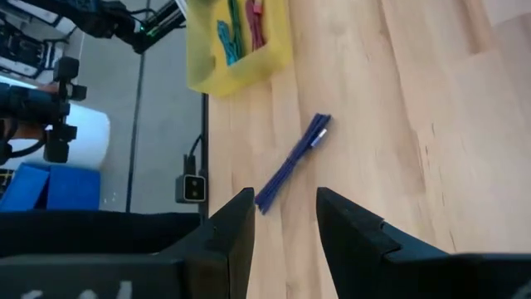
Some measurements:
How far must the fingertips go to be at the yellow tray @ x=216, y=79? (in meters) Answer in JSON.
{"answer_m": 0.377}
